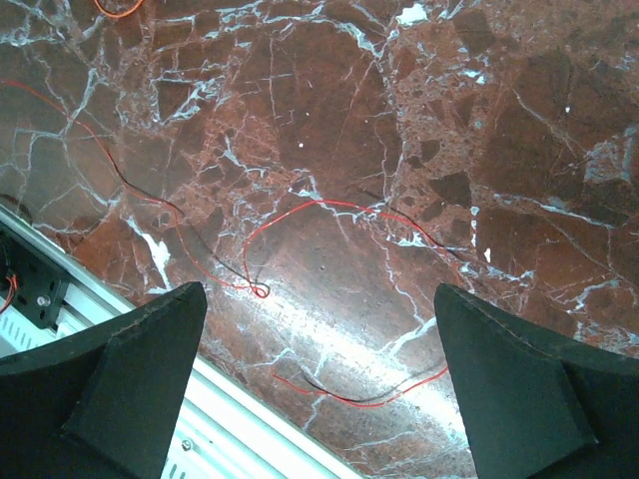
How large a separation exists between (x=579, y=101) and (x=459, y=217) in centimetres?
10.1

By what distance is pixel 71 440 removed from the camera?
7.5cm

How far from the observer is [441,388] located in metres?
0.276

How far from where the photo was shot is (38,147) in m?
0.423

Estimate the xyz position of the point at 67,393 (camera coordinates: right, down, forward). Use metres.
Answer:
(-0.049, 0.029, 0.074)

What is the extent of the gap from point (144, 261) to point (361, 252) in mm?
214

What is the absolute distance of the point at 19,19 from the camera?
1.409 feet

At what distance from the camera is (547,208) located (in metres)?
0.250

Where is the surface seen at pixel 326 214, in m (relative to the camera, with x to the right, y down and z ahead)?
(0.004, -0.022, 0.304)

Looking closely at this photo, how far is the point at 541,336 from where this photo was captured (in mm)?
93

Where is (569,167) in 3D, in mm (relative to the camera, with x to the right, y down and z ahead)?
(156, -48, 245)

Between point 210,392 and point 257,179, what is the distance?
0.192 m

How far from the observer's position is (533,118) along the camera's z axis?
25.2 centimetres

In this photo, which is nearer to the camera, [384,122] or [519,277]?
[519,277]

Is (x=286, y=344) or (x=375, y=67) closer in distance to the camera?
(x=375, y=67)

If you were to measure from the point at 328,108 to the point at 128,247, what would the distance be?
235 mm

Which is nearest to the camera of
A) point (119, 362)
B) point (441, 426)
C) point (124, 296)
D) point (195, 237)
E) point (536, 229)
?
point (119, 362)

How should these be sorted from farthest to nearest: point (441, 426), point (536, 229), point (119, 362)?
point (441, 426) → point (536, 229) → point (119, 362)

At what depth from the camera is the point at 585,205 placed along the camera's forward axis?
0.243 metres

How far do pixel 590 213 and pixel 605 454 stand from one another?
0.222 m

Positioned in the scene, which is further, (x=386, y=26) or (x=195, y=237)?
(x=195, y=237)

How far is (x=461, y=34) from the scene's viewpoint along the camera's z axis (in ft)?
0.875

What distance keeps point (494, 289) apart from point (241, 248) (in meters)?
0.199
